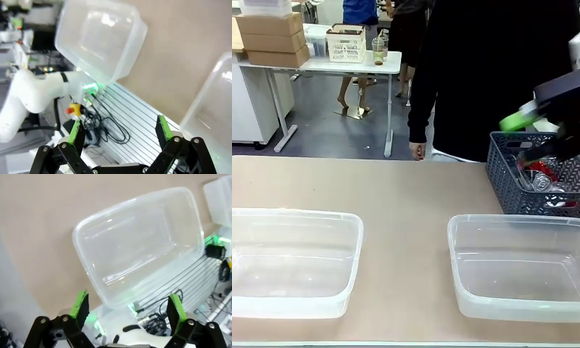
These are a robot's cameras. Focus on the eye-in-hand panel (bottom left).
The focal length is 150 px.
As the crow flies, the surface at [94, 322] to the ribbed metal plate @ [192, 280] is 56 centimeters.
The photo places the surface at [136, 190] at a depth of 38 centimeters.
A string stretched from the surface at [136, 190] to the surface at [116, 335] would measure 44 centimeters.
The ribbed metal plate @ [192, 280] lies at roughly 72 centimeters from the camera.
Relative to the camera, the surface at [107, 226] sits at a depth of 38 centimeters.
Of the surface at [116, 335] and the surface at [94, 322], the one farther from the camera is the surface at [94, 322].
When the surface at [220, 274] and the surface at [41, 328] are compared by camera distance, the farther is the surface at [220, 274].
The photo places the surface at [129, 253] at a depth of 41 centimeters.
